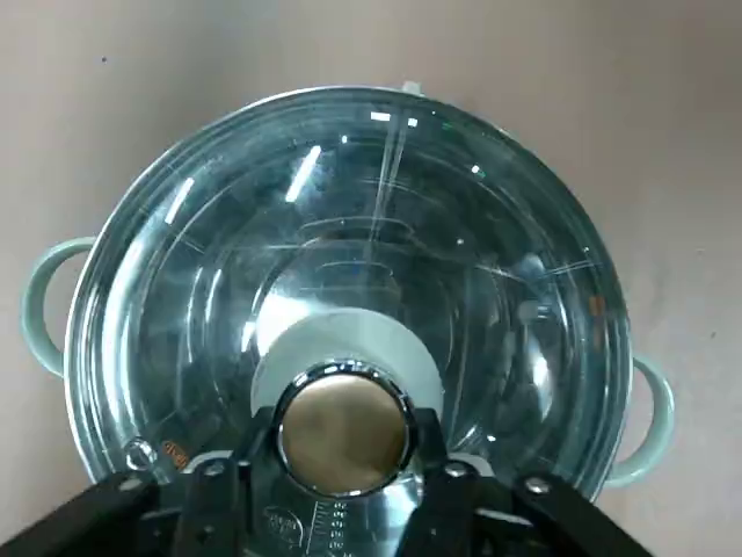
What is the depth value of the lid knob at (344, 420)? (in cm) 13.1 cm.
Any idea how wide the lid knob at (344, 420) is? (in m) 0.037 m.
